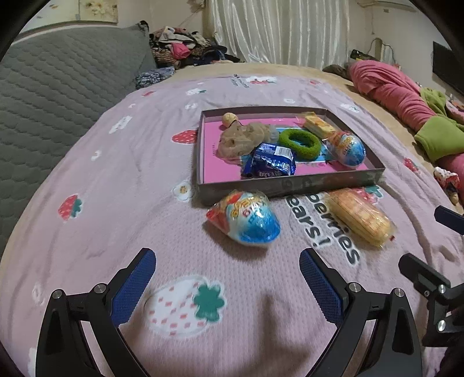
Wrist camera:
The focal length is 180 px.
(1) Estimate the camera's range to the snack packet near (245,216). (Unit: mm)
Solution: 158 mm
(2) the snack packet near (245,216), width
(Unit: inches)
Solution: 2.5 in
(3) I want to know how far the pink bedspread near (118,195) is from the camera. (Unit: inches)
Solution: 9.1 in
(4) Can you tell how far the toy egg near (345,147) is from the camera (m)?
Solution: 0.230 m
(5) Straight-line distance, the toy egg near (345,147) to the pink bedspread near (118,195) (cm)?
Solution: 35.7 cm
